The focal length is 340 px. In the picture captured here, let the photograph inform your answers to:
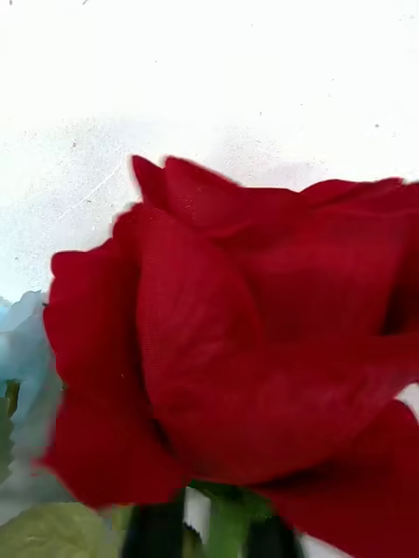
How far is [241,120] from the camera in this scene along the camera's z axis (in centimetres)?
10.3

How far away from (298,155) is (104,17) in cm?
7.5

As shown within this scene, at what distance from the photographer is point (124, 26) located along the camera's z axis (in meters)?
0.106

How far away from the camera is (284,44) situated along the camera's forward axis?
0.326ft

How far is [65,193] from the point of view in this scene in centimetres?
11.4

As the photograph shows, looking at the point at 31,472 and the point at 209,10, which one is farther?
the point at 31,472

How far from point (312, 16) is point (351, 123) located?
1.29 inches

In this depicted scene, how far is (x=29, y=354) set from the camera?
0.334 ft

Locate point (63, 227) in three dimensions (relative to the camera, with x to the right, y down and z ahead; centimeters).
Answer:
(-4.8, -1.8, 11.5)

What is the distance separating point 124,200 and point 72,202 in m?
0.018

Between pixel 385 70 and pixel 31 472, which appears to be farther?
pixel 31 472

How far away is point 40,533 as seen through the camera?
0.114 metres

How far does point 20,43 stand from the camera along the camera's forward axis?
0.111m

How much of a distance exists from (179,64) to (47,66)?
0.044 metres

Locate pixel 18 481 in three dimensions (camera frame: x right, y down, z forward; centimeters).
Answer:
(-6.8, 7.4, 12.5)

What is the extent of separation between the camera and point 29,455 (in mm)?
123

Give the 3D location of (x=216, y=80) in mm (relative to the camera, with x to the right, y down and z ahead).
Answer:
(4, -61, 103)

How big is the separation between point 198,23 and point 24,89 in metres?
0.061

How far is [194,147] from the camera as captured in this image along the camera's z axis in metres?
0.106

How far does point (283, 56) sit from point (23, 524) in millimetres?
171
